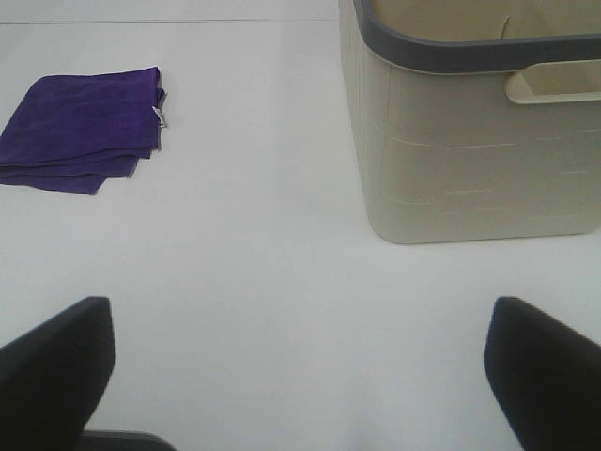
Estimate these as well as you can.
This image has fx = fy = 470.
(1) How far away from the viewer does the point at (x=548, y=302) sit (millimetres)?
Solution: Around 385 millimetres
(2) By what amount is the point at (x=285, y=40) deeper than the point at (x=413, y=271) (millimetres)?
Solution: Around 238 millimetres
(3) Could you estimate how far the point at (x=578, y=295) is from the camera (millimetres)?
Solution: Around 387 millimetres
(4) In terms of distance from the camera, by what margin does the point at (x=38, y=123) exceed the point at (x=117, y=366) (millimetres)?
Solution: Around 177 millimetres
